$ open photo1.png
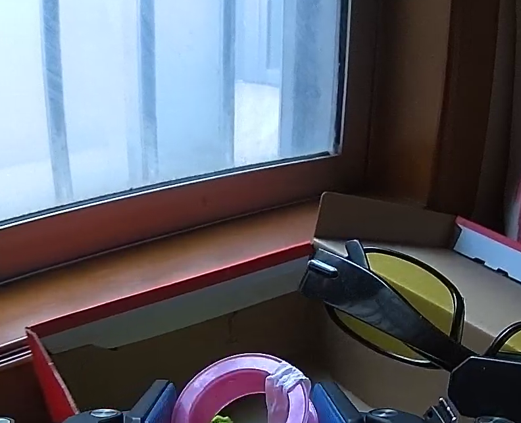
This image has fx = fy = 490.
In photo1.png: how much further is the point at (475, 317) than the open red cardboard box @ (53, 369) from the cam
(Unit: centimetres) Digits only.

6.9

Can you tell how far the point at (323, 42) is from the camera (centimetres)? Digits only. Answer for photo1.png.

57.3

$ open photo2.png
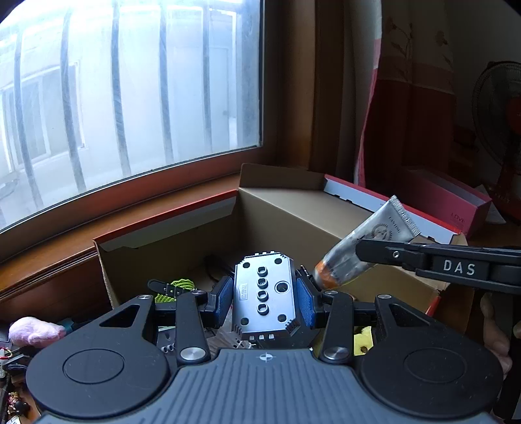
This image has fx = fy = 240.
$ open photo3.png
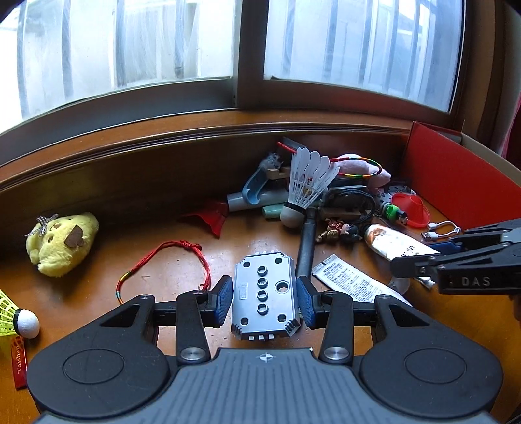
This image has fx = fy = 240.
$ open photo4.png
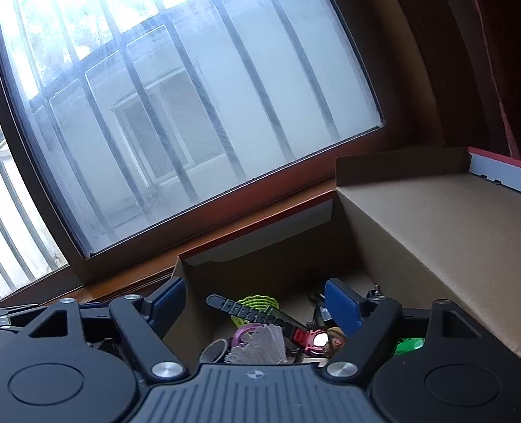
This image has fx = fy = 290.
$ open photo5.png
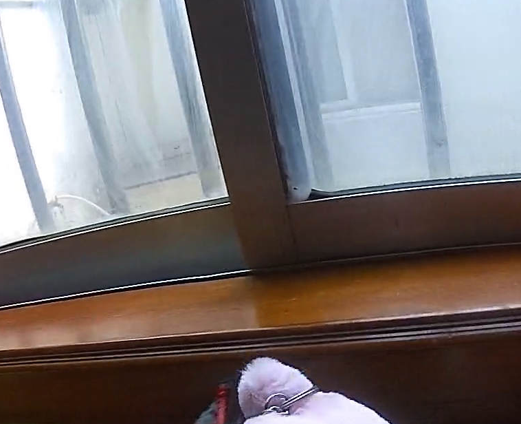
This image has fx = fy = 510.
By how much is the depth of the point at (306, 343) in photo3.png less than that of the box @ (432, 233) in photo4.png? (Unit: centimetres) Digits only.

5.3

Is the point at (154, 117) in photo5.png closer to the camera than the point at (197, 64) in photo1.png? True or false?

True

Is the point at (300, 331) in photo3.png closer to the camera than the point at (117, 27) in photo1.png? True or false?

True

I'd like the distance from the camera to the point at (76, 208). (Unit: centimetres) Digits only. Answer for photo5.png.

56.5

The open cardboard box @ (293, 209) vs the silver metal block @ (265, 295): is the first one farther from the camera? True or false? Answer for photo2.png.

True

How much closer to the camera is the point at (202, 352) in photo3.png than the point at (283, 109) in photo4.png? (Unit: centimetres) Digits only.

55.7

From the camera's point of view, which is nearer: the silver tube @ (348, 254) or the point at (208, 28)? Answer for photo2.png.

silver tube @ (348, 254)

